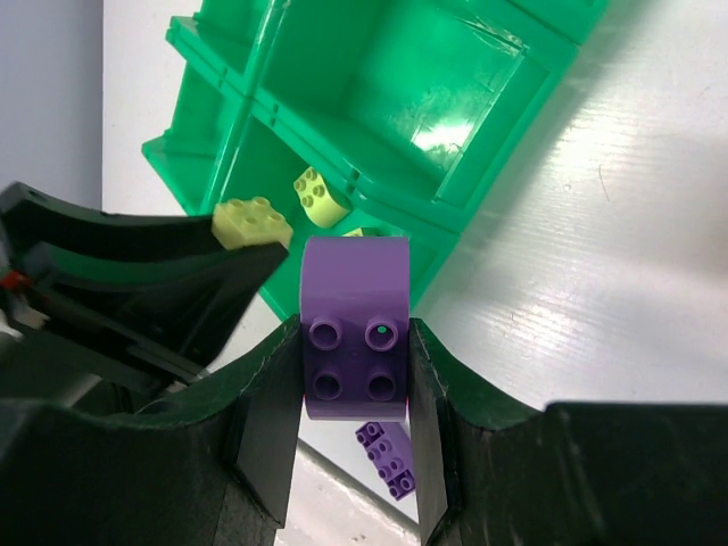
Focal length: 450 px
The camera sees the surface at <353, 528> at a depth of 16 in.
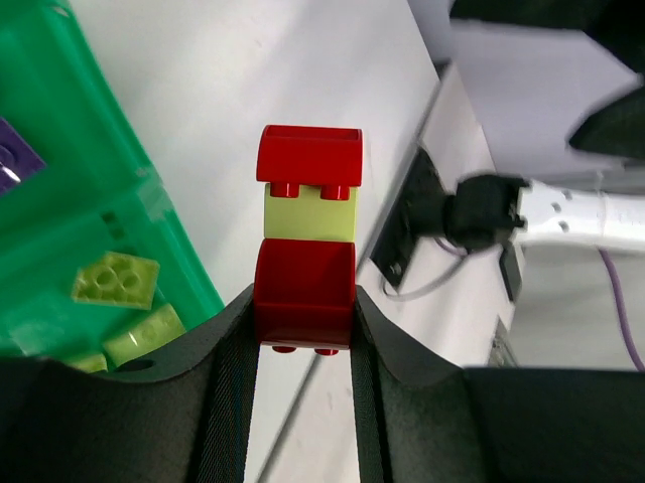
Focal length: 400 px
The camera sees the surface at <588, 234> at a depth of 16 in.
